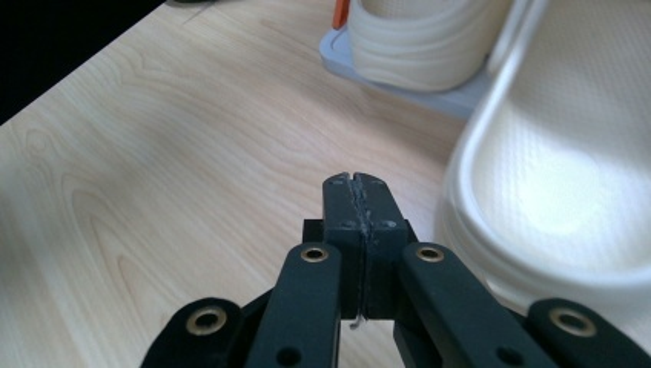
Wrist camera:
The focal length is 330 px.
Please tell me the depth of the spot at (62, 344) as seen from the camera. 19.5 cm
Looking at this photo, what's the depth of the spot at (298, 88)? 26.0 cm
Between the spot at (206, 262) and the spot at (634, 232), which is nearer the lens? the spot at (634, 232)
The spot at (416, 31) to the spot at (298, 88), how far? 11.2 cm
